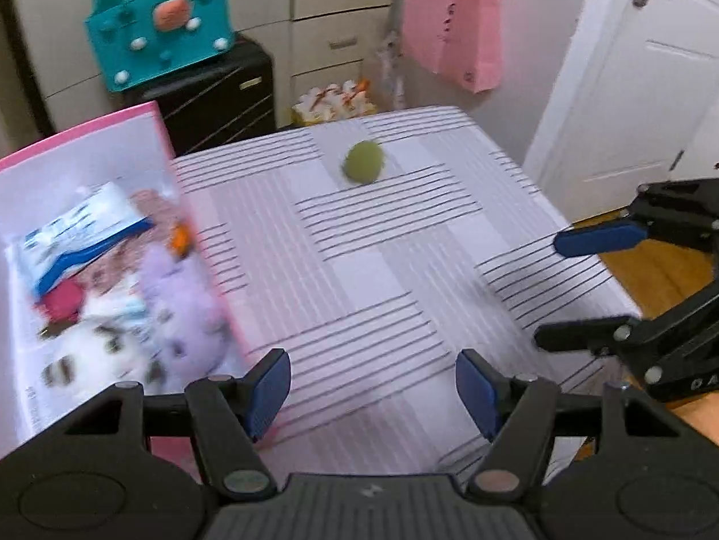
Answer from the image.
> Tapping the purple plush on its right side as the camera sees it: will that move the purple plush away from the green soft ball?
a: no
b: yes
b: yes
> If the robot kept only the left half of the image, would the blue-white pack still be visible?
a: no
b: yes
b: yes
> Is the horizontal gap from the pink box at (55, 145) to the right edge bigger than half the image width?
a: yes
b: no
a: yes
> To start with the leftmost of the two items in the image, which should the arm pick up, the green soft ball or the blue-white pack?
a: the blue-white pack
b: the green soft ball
a: the blue-white pack
